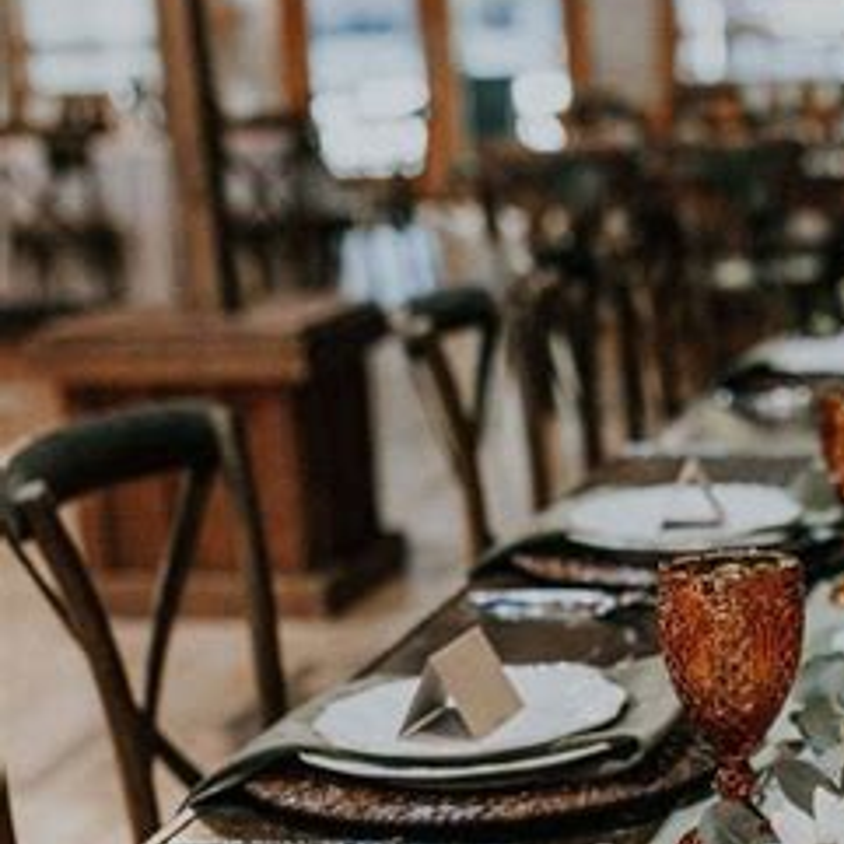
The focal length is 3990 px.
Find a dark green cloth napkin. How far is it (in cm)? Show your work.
Location: (562, 758)
Edge pixels: (194, 789), (677, 716)
Size in pixels = √((677 − 194)² + (789 − 716)²) = 488 px
Physical size ≈ 32.4 cm
Depth = focal length × physical size ÷ size in pixels = 3990 × 32.4 ÷ 488 = 264.9 cm
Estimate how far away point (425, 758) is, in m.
2.602
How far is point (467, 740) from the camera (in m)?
2.632
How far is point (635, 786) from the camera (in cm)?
259.9
